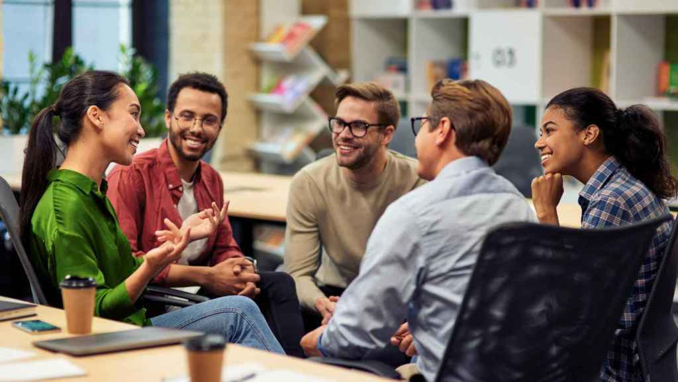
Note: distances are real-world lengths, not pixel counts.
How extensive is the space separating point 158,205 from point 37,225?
69 cm

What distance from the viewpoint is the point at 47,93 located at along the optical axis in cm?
534

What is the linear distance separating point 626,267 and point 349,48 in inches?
201

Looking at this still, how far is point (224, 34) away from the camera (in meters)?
6.55

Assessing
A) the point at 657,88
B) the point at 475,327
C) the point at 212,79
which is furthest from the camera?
the point at 657,88

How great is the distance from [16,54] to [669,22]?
390 centimetres

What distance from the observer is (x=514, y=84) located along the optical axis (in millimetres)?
5941

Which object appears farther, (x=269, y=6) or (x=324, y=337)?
(x=269, y=6)

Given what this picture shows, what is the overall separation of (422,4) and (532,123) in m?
1.06

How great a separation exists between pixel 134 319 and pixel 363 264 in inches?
33.2

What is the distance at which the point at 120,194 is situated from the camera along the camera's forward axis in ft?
10.1

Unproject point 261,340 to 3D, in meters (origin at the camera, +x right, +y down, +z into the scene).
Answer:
(-0.20, 0.38, 2.65)

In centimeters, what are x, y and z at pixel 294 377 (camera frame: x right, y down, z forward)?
(-8, 32, 179)

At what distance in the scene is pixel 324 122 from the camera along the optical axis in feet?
21.8

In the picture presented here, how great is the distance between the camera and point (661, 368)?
249cm

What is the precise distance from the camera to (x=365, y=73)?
6.84 metres

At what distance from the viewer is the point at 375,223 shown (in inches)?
130

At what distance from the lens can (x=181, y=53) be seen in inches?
265

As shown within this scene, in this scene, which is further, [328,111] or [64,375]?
[328,111]

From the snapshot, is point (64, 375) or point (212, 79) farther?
point (212, 79)

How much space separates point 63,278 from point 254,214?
160cm

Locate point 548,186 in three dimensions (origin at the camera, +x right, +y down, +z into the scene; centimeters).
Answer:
(59, -1, 291)

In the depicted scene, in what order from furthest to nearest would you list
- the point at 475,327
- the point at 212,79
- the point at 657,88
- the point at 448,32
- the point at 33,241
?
the point at 448,32 → the point at 657,88 → the point at 212,79 → the point at 33,241 → the point at 475,327
